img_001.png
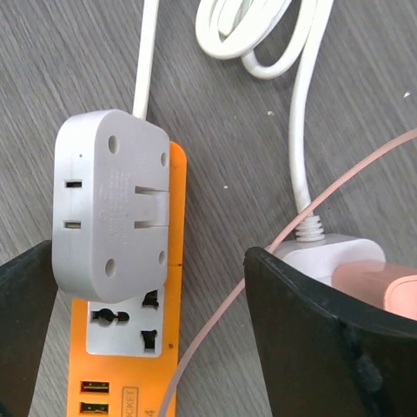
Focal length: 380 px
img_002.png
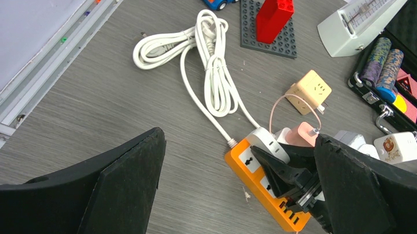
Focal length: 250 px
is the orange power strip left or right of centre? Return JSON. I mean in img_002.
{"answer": "right"}
